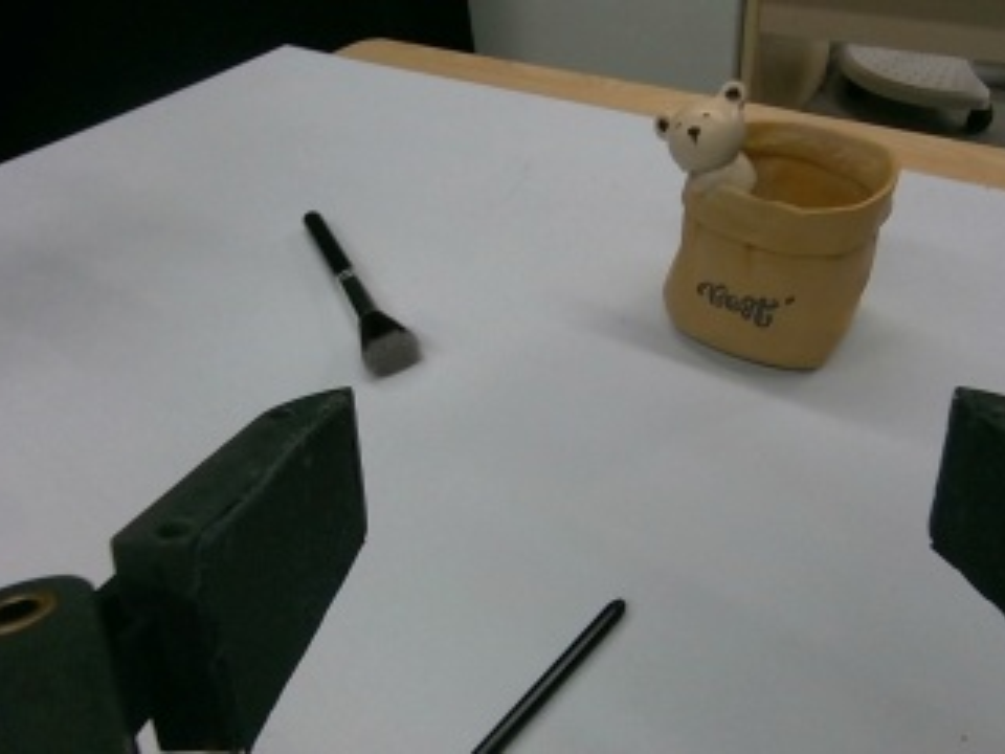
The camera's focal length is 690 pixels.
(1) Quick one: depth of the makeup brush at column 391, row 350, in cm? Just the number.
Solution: 29.4
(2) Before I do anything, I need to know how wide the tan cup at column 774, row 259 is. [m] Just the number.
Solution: 0.071
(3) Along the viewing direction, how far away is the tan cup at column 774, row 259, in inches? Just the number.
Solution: 9.7
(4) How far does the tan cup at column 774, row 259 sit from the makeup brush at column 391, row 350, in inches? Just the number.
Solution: 6.4
